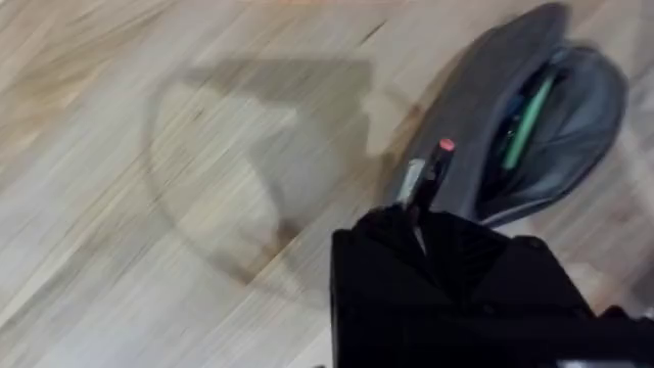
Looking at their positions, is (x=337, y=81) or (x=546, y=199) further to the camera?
(x=337, y=81)

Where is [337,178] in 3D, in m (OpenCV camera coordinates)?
(0.013, -0.009, 0.364)

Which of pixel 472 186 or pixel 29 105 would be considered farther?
pixel 29 105

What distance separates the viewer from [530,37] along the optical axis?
29.0 cm

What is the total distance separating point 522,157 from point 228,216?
11.05 inches

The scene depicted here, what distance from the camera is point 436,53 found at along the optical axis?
35.6cm

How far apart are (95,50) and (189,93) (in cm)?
8.5

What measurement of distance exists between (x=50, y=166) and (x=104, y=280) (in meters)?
0.12

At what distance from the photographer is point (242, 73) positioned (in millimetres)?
339

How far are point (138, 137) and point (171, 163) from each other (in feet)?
0.12

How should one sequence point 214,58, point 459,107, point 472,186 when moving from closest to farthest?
point 472,186, point 459,107, point 214,58

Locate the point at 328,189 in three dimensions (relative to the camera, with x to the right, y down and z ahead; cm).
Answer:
(0.4, 0.2, 36.4)

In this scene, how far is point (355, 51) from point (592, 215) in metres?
0.31

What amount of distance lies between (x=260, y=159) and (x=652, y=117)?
0.41 metres

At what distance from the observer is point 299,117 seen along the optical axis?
1.150 ft

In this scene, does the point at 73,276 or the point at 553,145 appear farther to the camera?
the point at 73,276

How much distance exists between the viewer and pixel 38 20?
0.31 m

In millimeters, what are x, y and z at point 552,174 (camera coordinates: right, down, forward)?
(184, -11, 300)

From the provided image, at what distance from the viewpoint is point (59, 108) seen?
325 millimetres

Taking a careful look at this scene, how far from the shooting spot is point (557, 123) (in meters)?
0.33

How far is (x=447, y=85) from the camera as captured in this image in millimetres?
358

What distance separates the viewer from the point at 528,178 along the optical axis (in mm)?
316

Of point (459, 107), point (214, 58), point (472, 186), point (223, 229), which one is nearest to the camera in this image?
point (472, 186)
